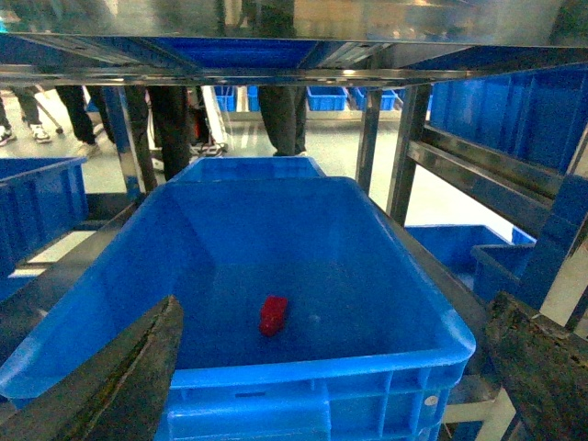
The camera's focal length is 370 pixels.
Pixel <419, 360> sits 9.6 in from the camera.
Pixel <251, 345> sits 19.9 in from the camera.
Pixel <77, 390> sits 2.7 in from the camera.
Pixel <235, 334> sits 20.7 in from the camera.
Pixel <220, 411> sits 9.2 in from the camera.
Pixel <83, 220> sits 41.0 in from the camera.
